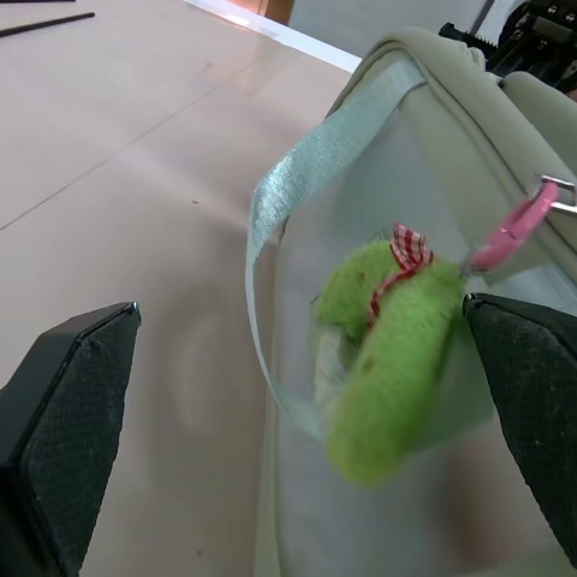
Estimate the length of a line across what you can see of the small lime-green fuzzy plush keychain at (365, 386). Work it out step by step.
Actual size ~ 5.5 cm
Opposite edges: (342, 474), (407, 229)
Size in pixels = sqrt((407 - 342)**2 + (474 - 229)**2) = 253 px
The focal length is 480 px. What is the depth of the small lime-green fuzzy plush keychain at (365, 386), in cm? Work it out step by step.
Depth = focal length * actual size / size in pixels = 480 * 5.5 / 253 = 10.4 cm
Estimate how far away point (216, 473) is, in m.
0.186
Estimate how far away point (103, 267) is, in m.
0.253
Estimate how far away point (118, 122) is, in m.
0.360
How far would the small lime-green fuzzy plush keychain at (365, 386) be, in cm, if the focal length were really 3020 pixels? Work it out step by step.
Depth = focal length * actual size / size in pixels = 3020 * 5.5 / 253 = 65.7 cm
